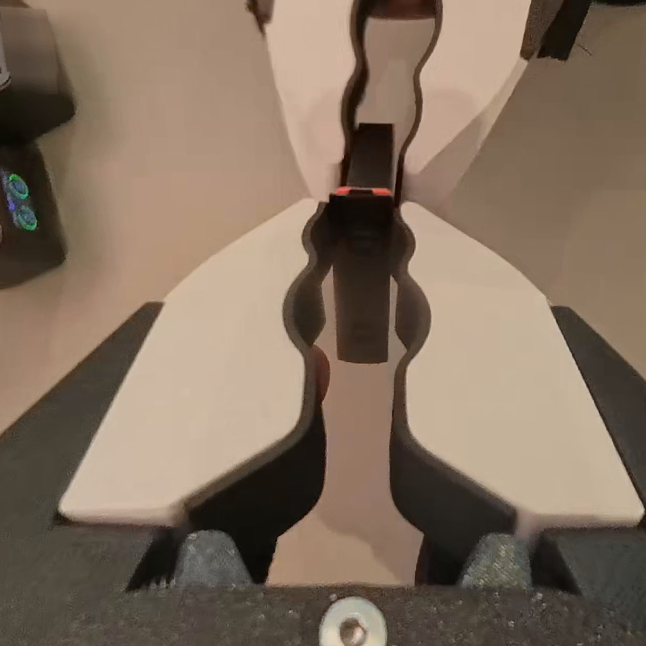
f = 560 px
Query: What depth would a depth sensor at the camera report for the spot at pixel (608,403)?
a. 15.3 centimeters
b. 7.6 centimeters
Result: b.
Query: If I'm looking through this camera, how far away is the spot at pixel (510,133)?
a. 18.1 centimeters
b. 26.3 centimeters
c. 38.3 centimeters
d. 55.6 centimeters
Result: b.
Query: need distance the spot at pixel (140,491) to the spot at pixel (608,403)
a. 6.1 centimeters
b. 62.0 centimeters
c. 28.7 centimeters
d. 13.3 centimeters
Result: a.
Query: Under 50 centimeters from the camera, the spot at pixel (619,229)?
a. No
b. Yes
Result: b.
Query: how far away is the spot at pixel (273,533) from the camera in this shot
a. 7.9 centimeters
b. 15.0 centimeters
Result: a.
Query: Of the spot at pixel (140,491) and the spot at pixel (380,355), which is a longer way from the camera?
a. the spot at pixel (380,355)
b. the spot at pixel (140,491)
Result: a.
